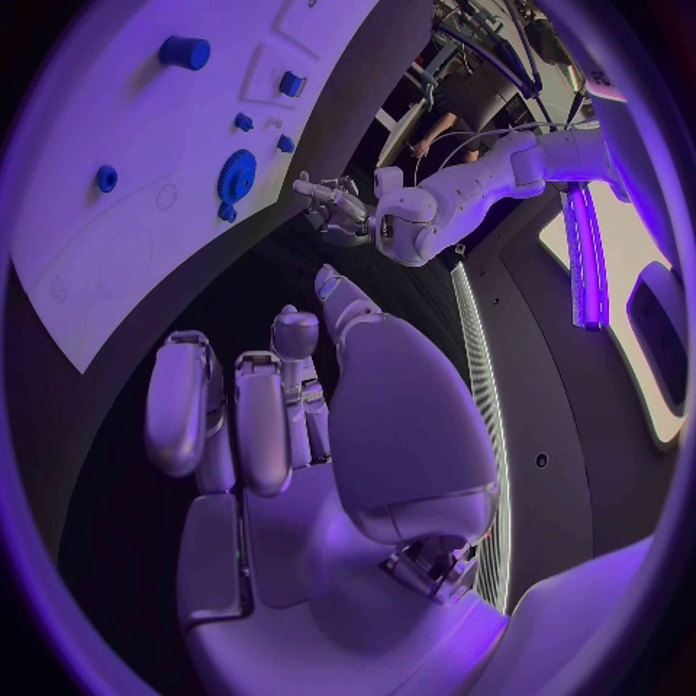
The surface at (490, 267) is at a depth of 2.02 m.
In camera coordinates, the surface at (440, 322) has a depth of 1.58 m.
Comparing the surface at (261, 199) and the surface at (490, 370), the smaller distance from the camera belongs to the surface at (261, 199).
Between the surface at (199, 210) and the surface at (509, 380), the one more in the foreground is the surface at (199, 210).
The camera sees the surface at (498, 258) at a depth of 1.95 m.
